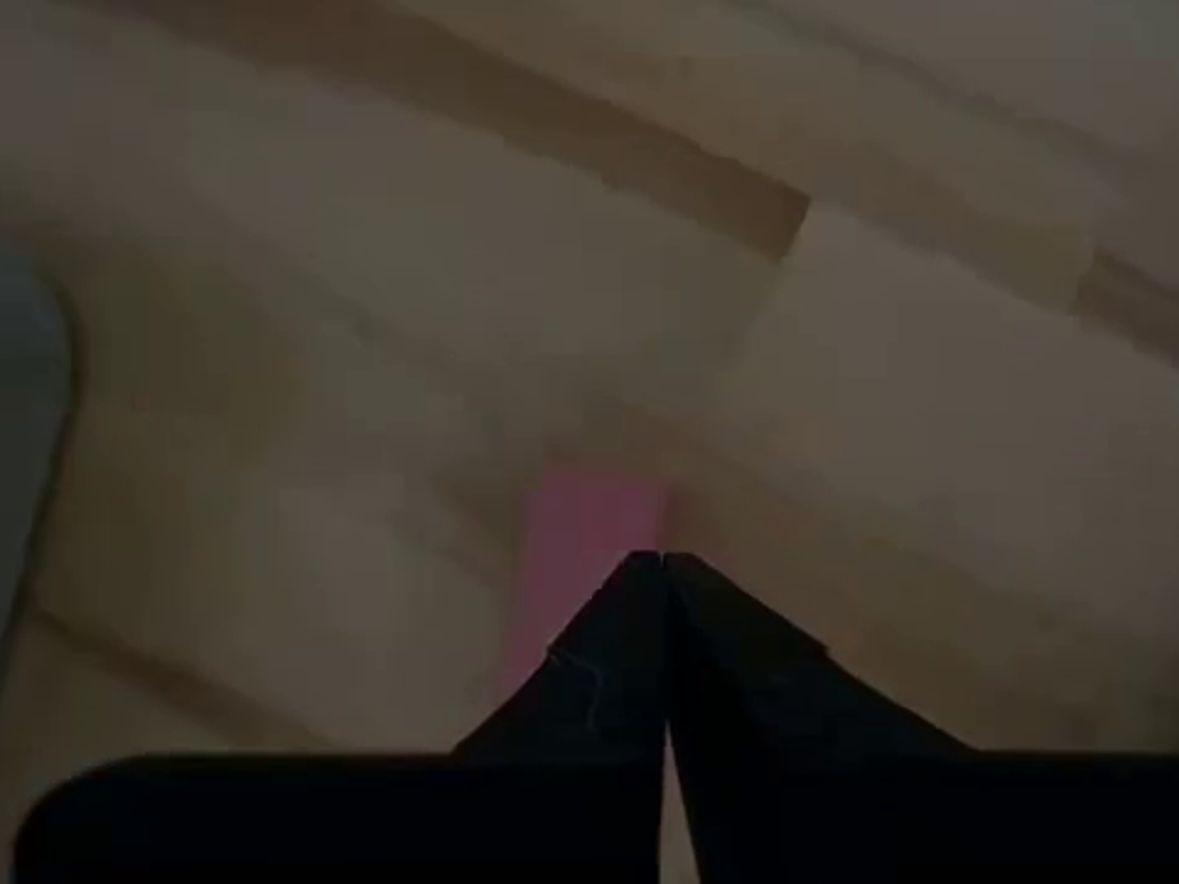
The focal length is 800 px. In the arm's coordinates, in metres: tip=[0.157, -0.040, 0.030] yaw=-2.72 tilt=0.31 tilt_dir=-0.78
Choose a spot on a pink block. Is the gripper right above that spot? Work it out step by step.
Pink block: pixel (595, 511)
Spot straight below the gripper: (669, 528)
Offset right in the picture ≈ -0.014 m
Offset up in the picture ≈ 0.003 m
Picture right, in the arm's axes = (cos(yaw), sin(yaw)) = (cos(-2.72), sin(-2.72)) = (-0.912, -0.409)
Picture up, in the arm's axes = (-sin(yaw), cos(yaw)) = (0.409, -0.912)
Move = offset right × picture right + offset up × picture up = -0.014 × (-0.912, -0.409) + 0.003 × (0.409, -0.912) = (0.014, 0.003) m
Target = tip + move = (0.157, -0.040) + (0.014, 0.003) = (0.171, -0.037) m
Length of the move = √(0.014² + 0.003²) = 0.014 m
Lined up (within 0.02 m)? 0.014 < 0.02, so yes
